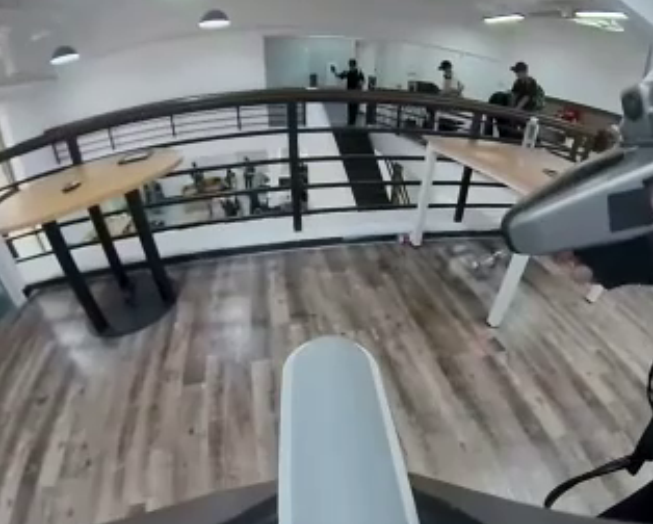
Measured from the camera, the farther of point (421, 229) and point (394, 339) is point (421, 229).
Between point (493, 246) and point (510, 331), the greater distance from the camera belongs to point (493, 246).
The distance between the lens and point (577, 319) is 1.51 meters.
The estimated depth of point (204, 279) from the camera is 1.81 meters.
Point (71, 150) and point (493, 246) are 2.87 meters apart.
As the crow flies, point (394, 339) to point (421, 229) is 1.01 meters.
